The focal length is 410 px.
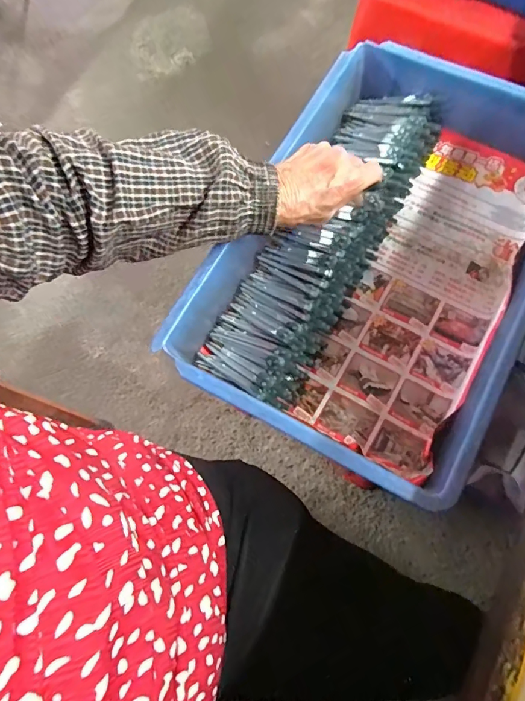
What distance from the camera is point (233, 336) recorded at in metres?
0.434

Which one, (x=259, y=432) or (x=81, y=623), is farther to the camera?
(x=259, y=432)

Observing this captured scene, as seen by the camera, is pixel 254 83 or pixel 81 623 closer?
pixel 81 623

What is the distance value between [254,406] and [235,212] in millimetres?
164

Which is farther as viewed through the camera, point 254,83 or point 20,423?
point 254,83

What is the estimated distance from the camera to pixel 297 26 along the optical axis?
125.3cm

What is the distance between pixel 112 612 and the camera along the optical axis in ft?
0.730

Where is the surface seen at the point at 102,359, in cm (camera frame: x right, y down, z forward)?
(-37.3, 2.4, 99.4)

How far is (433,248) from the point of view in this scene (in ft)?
1.506

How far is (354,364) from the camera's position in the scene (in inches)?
17.03

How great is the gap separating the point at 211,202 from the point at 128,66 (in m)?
1.219

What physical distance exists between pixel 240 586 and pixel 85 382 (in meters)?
0.731

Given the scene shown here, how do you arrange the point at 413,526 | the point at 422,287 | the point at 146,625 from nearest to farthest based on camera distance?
1. the point at 146,625
2. the point at 422,287
3. the point at 413,526

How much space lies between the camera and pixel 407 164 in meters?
0.457

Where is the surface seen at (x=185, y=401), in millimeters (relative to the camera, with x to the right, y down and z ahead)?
(-170, 118, 949)

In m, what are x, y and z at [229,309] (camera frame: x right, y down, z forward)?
(-0.034, -0.044, 0.457)

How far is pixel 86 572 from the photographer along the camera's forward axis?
217mm

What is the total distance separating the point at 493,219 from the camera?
46.4 cm

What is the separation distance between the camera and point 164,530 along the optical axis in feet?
1.105

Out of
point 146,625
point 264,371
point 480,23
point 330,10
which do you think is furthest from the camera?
point 330,10

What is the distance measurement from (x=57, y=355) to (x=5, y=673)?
3.014ft

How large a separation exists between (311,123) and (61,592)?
0.472 metres

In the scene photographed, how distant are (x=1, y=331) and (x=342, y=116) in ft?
3.088
